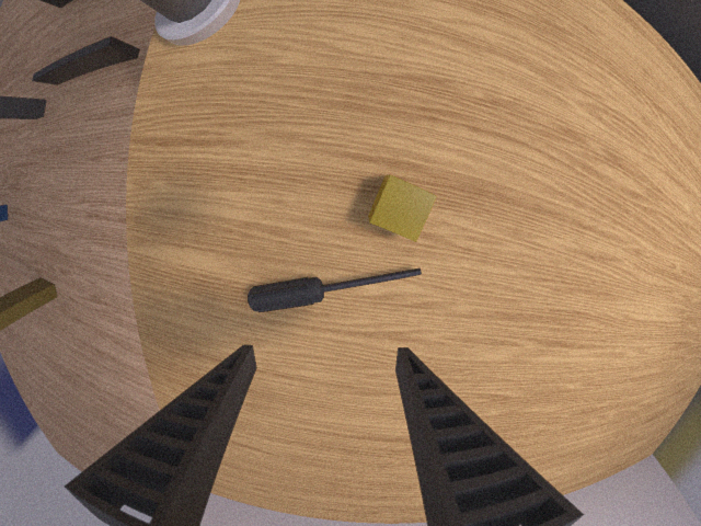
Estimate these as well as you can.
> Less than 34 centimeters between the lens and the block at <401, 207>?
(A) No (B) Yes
B
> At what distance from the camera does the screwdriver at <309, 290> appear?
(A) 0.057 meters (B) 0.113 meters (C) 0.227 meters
C
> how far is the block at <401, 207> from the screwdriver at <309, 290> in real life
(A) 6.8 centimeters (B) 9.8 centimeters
B
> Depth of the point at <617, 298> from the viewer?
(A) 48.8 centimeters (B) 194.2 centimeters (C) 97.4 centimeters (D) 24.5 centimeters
D
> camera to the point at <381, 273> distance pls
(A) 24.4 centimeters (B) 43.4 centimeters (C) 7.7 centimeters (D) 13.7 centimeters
A
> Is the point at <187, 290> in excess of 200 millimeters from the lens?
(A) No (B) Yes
B
